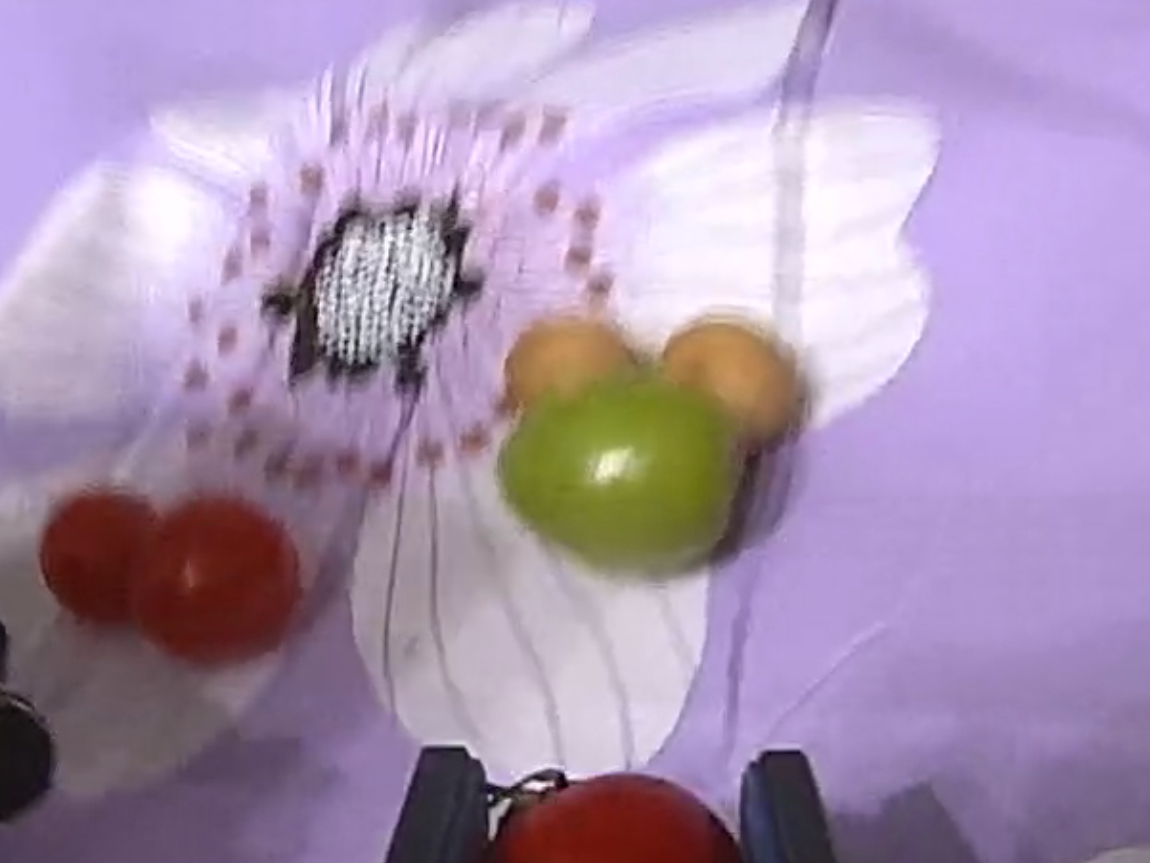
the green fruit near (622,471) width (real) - 4 centimeters
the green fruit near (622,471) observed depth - 19 centimeters
